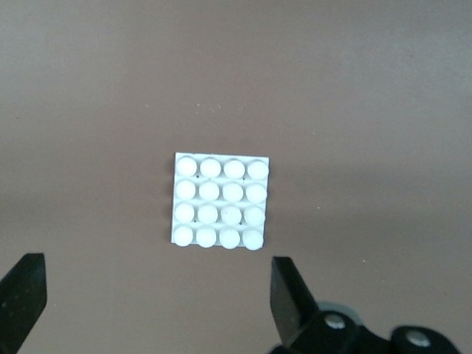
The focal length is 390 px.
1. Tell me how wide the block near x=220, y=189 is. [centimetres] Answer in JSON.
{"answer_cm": 12.4}
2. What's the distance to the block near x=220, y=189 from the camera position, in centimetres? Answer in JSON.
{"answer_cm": 52.3}
